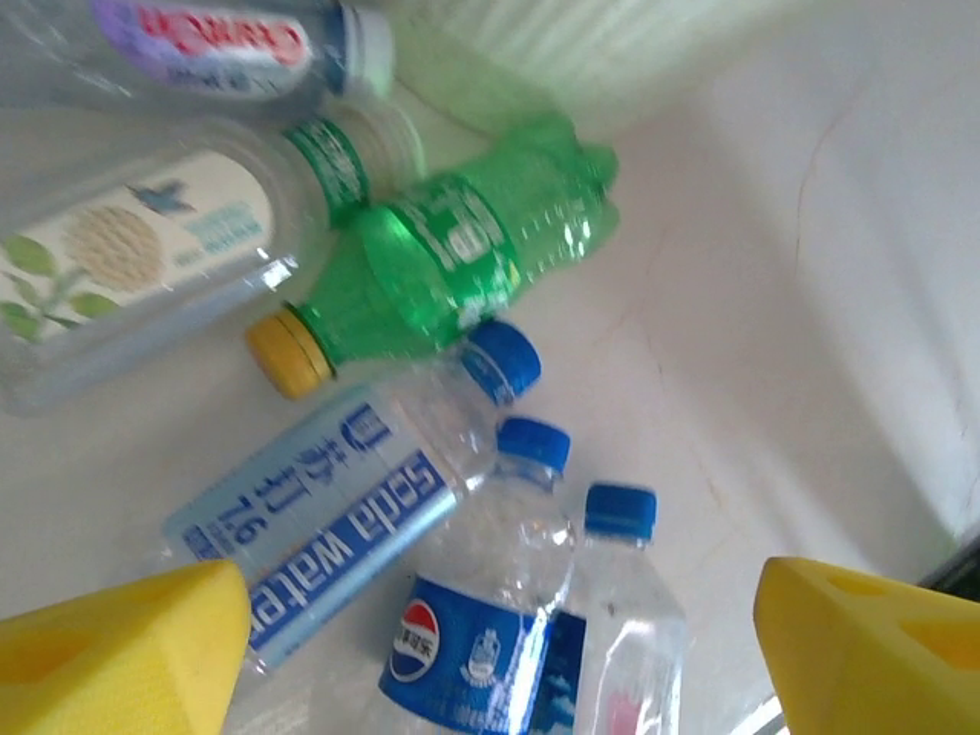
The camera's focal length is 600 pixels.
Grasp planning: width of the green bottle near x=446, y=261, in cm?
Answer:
5.2
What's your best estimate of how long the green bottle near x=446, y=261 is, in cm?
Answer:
15.9
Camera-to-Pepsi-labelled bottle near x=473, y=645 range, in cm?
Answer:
20.2
